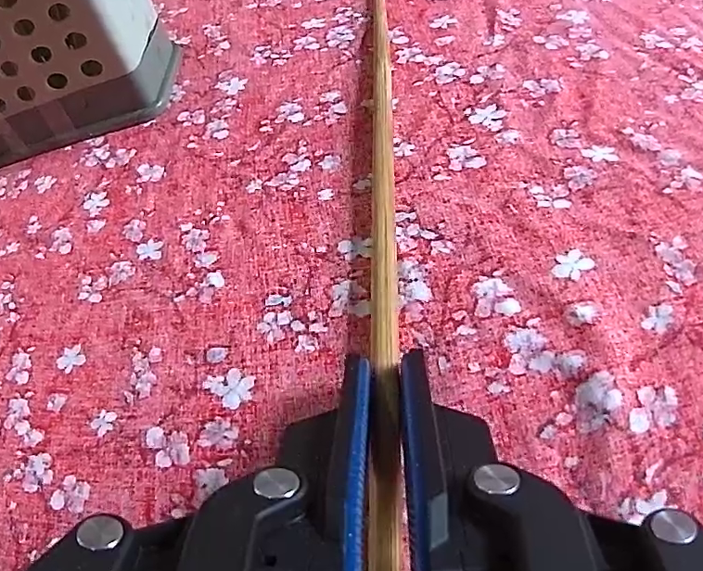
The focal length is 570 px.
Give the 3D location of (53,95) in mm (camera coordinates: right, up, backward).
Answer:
(-131, 79, -215)

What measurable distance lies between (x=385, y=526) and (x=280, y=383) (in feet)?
0.157

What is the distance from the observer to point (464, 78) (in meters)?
0.198

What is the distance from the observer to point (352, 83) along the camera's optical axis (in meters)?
0.210

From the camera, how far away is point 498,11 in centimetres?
22.1

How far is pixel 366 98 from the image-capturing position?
20.3 centimetres

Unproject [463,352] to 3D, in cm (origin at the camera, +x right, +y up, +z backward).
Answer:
(2.7, -1.7, -13.8)

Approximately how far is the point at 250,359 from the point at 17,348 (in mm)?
90

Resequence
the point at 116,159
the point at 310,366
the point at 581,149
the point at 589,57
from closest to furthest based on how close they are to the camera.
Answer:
the point at 310,366
the point at 581,149
the point at 589,57
the point at 116,159

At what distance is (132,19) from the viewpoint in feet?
0.685

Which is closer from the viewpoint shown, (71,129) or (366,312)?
(366,312)

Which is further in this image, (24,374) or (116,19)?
(116,19)

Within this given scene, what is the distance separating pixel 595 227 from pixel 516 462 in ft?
0.229

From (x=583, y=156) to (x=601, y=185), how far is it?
0.046 ft

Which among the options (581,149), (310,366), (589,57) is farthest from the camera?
(589,57)

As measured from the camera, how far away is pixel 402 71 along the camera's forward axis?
0.208 metres

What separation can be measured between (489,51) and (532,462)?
0.158 m

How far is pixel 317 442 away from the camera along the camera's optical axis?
93 millimetres

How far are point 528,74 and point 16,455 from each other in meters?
0.216

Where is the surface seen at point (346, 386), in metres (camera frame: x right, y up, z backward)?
(-0.001, -0.019, -0.107)

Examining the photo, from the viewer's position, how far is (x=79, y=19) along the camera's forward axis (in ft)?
0.612

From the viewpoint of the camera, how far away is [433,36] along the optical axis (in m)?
0.218
